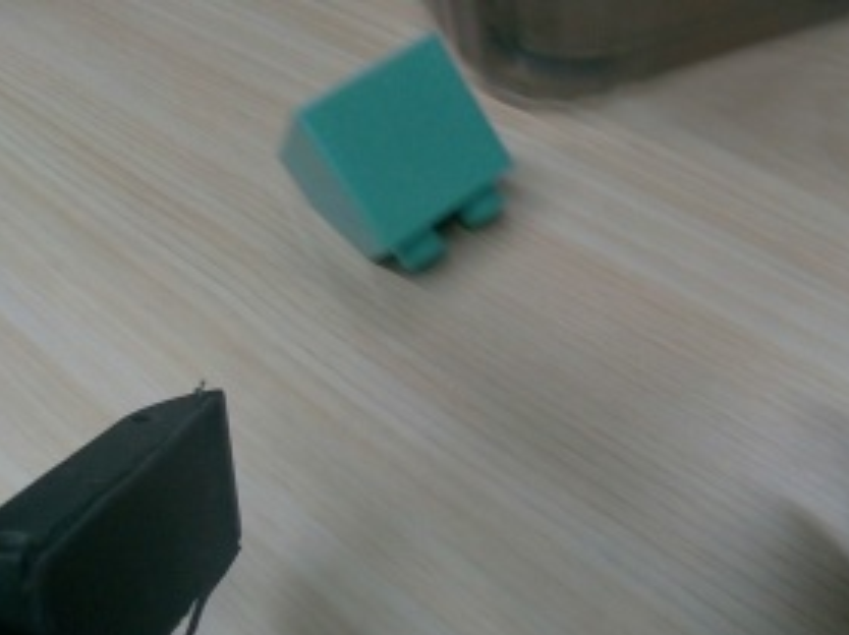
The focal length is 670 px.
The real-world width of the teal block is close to 3.9 cm.
